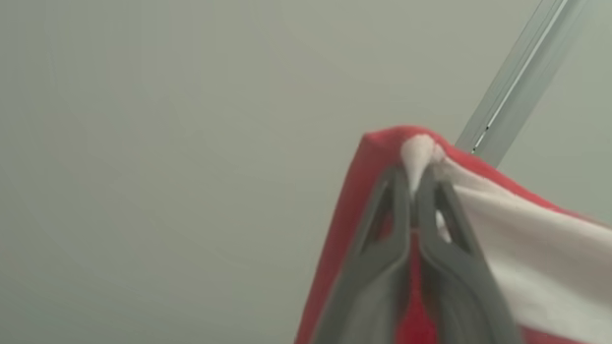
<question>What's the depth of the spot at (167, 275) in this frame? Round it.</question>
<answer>about 24 inches</answer>
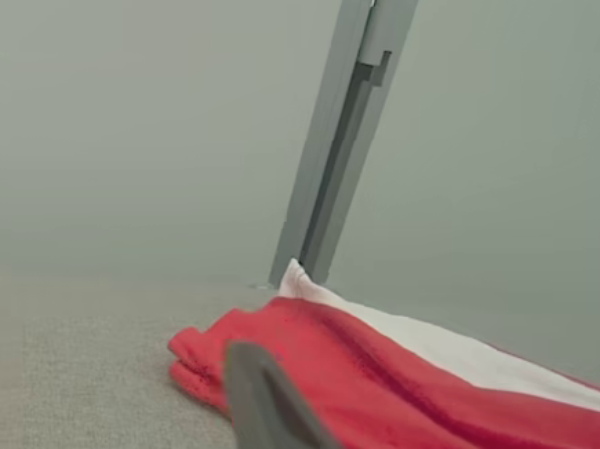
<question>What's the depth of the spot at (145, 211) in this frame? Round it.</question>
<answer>about 28 inches</answer>
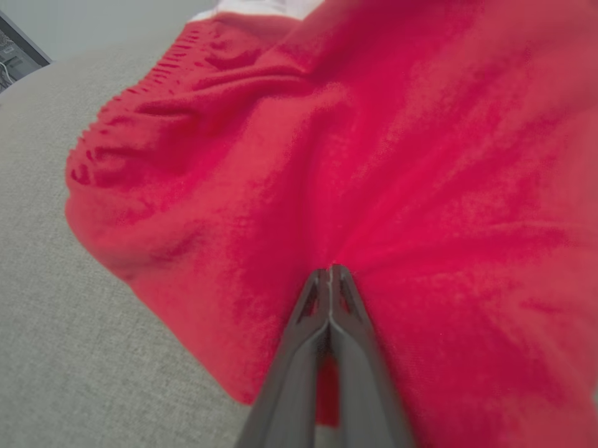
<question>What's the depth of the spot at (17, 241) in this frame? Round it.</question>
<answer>about 7 inches</answer>
